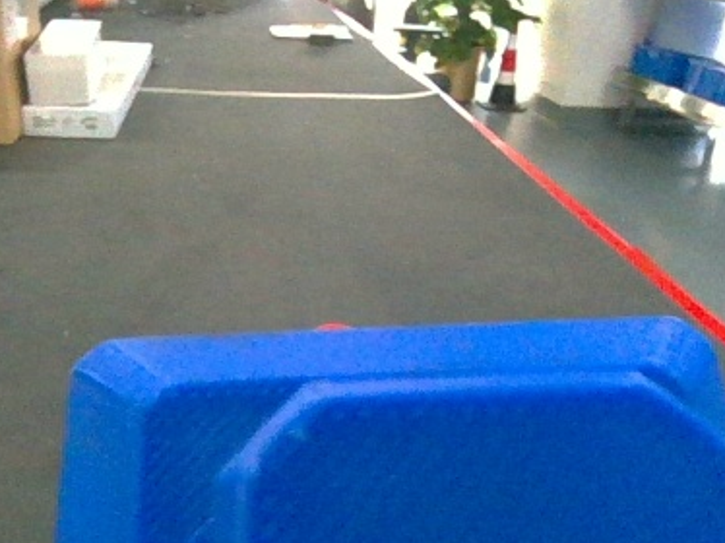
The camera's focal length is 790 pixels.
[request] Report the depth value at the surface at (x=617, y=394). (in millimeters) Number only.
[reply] 78
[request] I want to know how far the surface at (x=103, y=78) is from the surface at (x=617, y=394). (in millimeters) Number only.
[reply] 1378
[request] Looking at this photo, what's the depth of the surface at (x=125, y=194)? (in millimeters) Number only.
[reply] 988
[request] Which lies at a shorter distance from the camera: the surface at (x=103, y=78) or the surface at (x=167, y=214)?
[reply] surface at (x=167, y=214)
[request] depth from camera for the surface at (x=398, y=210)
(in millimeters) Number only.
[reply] 1024
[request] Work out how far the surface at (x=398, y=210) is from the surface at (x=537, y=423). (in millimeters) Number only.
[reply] 952
